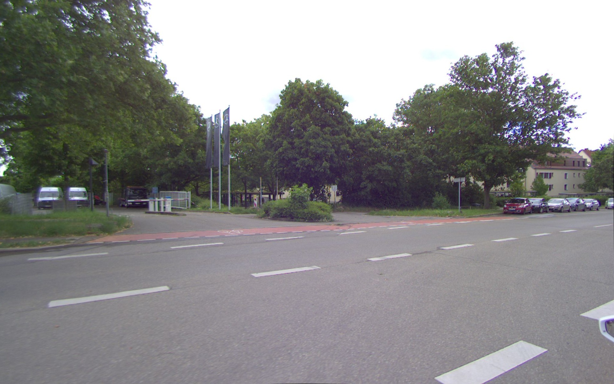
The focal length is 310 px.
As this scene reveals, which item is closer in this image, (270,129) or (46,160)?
(46,160)

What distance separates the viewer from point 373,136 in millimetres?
34012

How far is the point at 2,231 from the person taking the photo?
34.8 feet

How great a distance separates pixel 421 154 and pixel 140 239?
28.5 metres

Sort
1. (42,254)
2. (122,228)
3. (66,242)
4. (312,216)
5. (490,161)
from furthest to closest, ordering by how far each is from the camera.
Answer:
(490,161) > (312,216) > (122,228) > (66,242) > (42,254)

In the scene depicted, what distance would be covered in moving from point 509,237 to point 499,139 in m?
23.8

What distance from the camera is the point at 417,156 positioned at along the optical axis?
109 feet

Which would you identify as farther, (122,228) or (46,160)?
(46,160)

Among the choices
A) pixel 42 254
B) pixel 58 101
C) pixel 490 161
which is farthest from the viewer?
pixel 490 161

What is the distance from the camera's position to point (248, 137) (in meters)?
42.3

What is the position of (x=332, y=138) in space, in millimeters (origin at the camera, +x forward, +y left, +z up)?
(28279, -2097, 4837)

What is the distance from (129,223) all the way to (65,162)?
13859mm

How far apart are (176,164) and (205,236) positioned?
1063 inches

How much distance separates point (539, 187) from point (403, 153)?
50.2 meters

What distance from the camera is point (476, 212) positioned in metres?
25.2

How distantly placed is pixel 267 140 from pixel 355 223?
16525mm

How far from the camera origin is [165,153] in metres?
40.6

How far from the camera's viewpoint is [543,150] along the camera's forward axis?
31.7 metres

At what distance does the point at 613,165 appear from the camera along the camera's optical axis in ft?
187

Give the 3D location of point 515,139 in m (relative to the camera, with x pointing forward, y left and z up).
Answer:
(30.03, -19.67, 5.00)

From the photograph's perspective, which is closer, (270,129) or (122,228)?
(122,228)

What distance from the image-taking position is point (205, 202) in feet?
98.5

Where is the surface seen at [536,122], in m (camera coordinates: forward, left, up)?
(29.07, -20.92, 6.36)
